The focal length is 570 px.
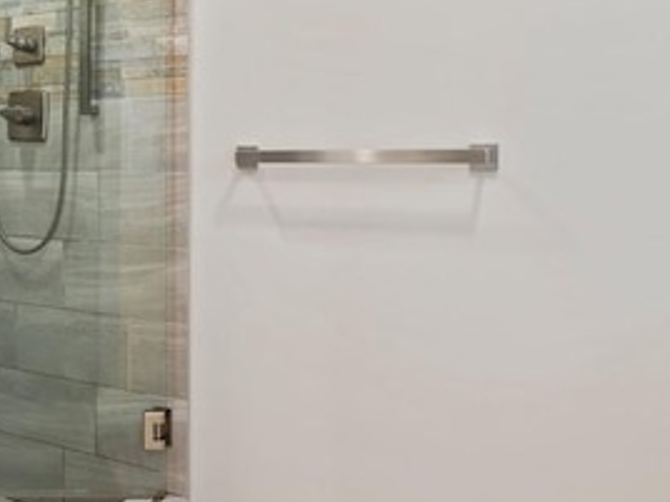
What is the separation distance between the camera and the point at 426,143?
1.22m

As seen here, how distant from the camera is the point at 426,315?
4.19 ft

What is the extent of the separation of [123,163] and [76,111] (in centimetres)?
18

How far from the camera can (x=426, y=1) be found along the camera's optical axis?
3.84 feet

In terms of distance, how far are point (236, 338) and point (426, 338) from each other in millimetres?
433

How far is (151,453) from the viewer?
1461 millimetres

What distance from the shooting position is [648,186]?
115cm

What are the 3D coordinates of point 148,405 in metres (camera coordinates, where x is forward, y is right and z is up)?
(1.45, -0.48, -0.38)

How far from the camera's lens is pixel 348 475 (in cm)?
136

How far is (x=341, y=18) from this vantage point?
1212 millimetres

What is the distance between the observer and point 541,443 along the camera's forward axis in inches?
49.4

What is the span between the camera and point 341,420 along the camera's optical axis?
1352 mm

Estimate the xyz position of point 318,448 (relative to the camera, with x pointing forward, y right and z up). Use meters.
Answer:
(1.37, -0.06, -0.42)

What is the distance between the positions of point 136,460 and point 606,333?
3.57 feet

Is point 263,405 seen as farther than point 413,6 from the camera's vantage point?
Yes

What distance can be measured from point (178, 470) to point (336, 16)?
115 cm

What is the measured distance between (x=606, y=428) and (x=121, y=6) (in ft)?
4.50

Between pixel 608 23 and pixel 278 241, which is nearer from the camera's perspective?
pixel 608 23

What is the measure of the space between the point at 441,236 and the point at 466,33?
411mm

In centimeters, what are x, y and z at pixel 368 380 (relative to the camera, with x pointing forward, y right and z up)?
(132, 5, -26)
